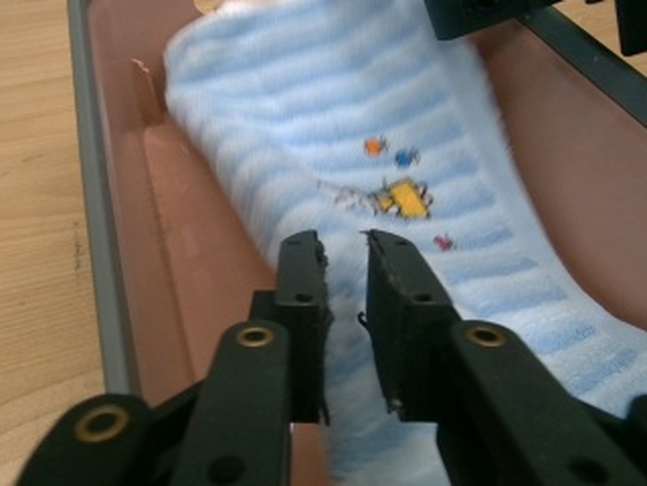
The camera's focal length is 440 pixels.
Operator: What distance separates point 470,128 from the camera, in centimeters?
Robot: 21.8 cm.
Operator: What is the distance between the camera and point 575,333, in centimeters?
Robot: 17.5 cm.
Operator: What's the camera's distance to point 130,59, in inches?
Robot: 8.7 in.
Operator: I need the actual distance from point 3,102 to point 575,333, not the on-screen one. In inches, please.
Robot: 13.0 in.
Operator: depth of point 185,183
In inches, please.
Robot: 9.0 in.
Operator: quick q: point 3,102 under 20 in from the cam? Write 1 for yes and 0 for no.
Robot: 1
